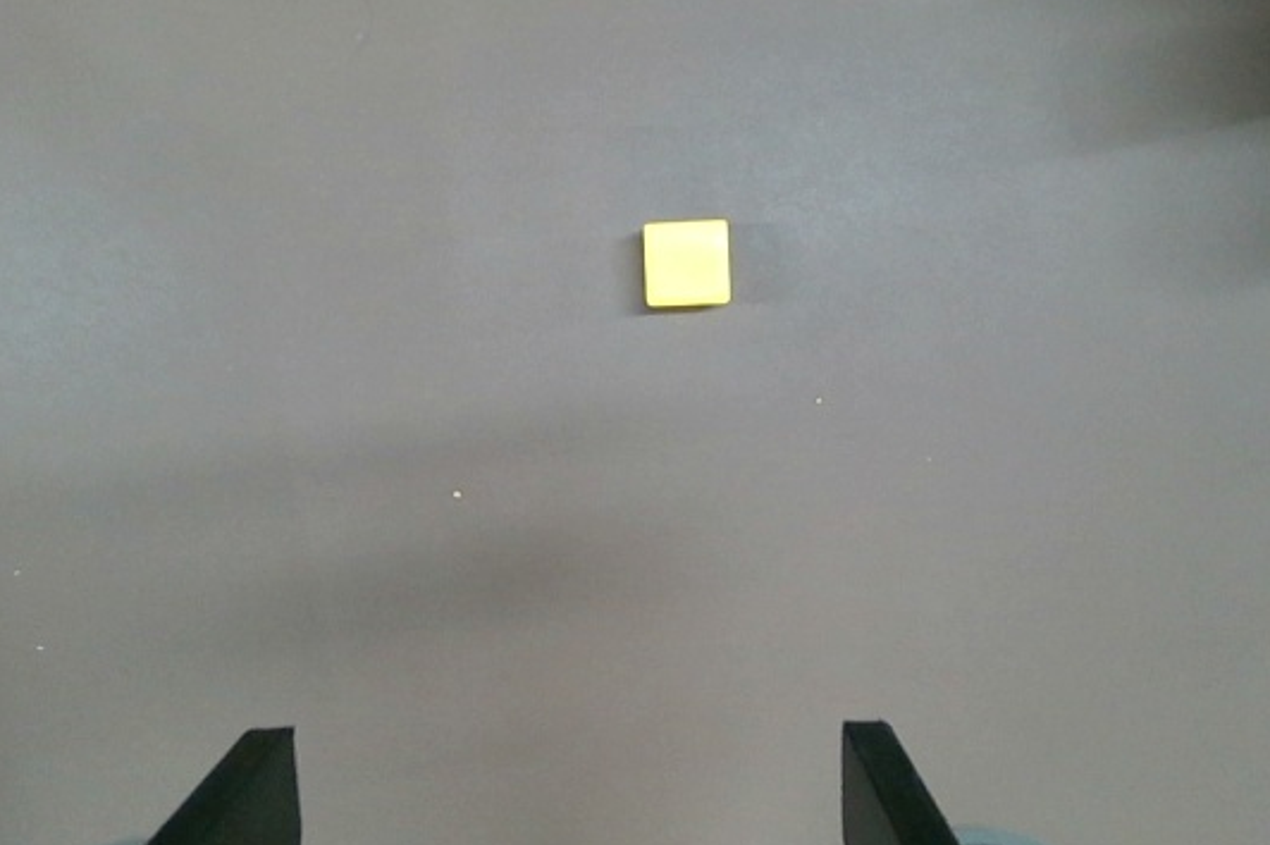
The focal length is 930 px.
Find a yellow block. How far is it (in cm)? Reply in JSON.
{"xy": [686, 251], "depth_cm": 55.2}
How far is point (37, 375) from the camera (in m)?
0.61
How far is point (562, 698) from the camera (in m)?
0.63
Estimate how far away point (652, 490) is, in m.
0.61
